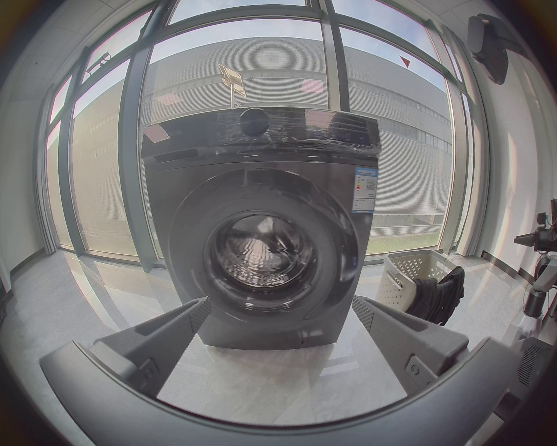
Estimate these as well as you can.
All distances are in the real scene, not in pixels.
Operator: How far are pixel x=158, y=307 and pixel x=335, y=284 from each other? A rough figure will do.
Robot: 39 inches
Operator: From the camera's point of view, is pixel x=242, y=287 or pixel x=250, y=345 farther away?
Robot: Pixel x=250, y=345
Operator: Measure the straight-line distance from pixel x=197, y=143 to pixel x=250, y=345. A rough figure will do.
Robot: 28 inches
Operator: Is pixel x=271, y=310 further away from the camera than pixel x=400, y=253?
Robot: No
Operator: distance from camera to pixel x=158, y=307? A rough figure will do.
Robot: 27 inches
Operator: Figure out whether pixel x=197, y=143 or pixel x=335, y=284 is nearer the camera.
Robot: Pixel x=197, y=143
Operator: Estimate the true distance between pixel x=271, y=310 and pixel x=400, y=253. A rough figure will do.
Robot: 26 inches
